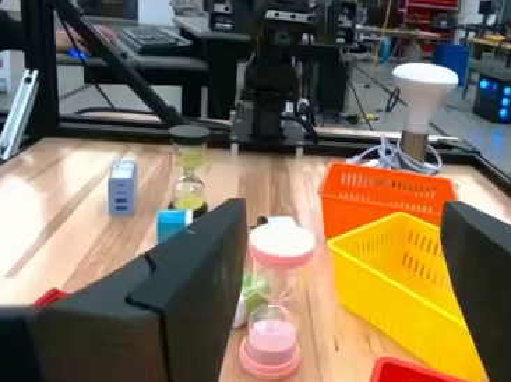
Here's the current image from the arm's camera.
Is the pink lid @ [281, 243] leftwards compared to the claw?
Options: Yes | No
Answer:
Yes
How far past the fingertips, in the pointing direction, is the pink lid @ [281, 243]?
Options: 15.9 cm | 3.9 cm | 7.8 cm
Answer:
15.9 cm
